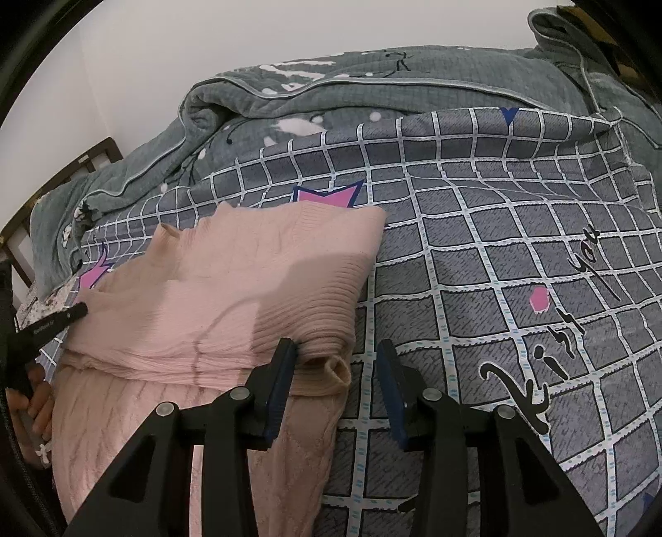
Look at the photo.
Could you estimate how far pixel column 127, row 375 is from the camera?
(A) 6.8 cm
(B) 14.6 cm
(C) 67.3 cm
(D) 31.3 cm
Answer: (B)
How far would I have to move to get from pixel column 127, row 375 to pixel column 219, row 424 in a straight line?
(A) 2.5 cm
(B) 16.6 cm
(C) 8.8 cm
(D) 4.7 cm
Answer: (B)
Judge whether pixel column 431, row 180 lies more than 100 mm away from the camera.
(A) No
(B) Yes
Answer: (B)
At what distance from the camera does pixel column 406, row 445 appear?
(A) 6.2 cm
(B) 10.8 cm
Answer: (A)
